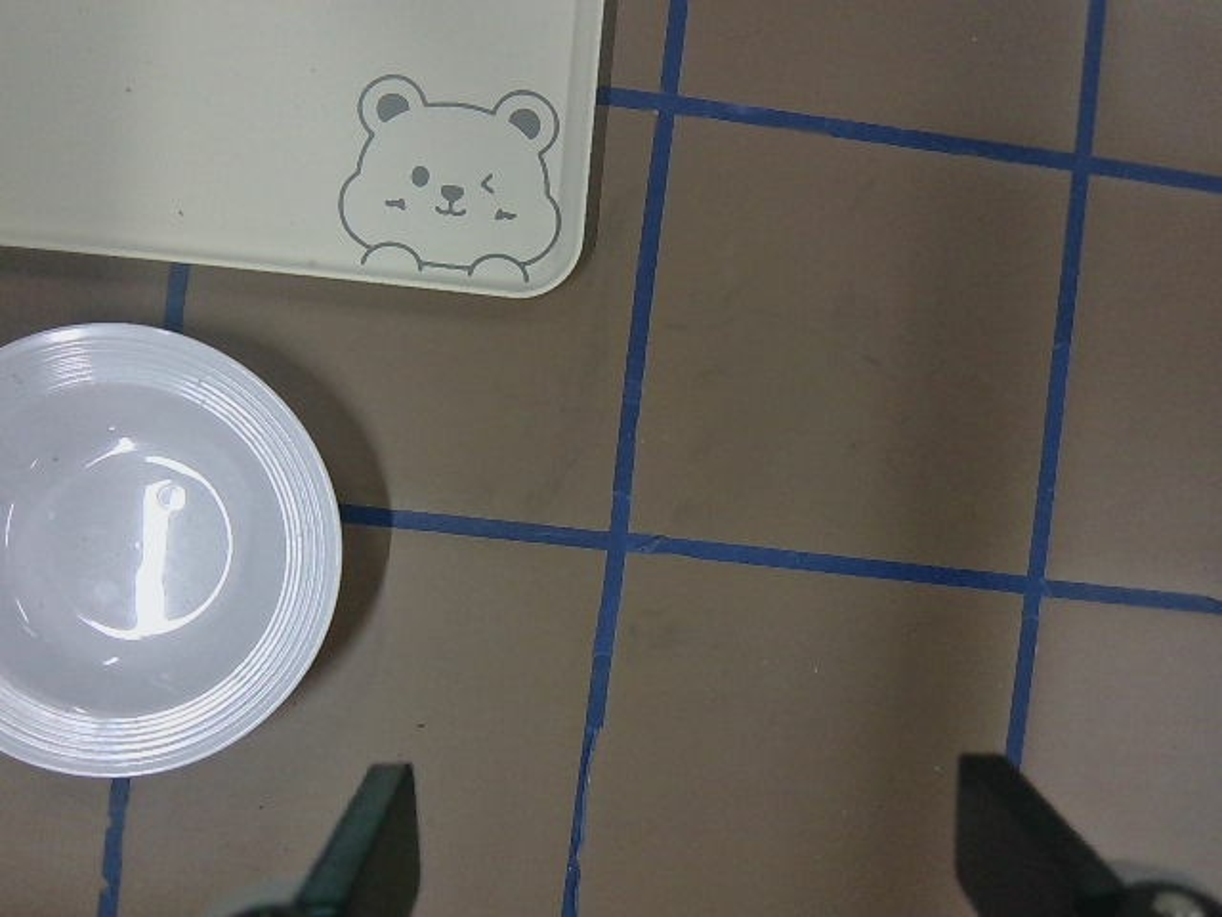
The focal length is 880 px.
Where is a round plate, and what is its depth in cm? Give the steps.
Location: (172, 514)
Opposite edges: (170, 333), (170, 767)
Apparent size = 767 - 333 = 434 px
Actual size ~ 21.9 cm
Depth = focal length * actual size / apparent size = 880 * 21.9 / 434 = 44.4 cm
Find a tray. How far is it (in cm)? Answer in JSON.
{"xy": [384, 142], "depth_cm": 47.0}
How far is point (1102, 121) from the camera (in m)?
0.501
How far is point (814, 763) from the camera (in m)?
0.497
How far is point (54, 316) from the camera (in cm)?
46.0
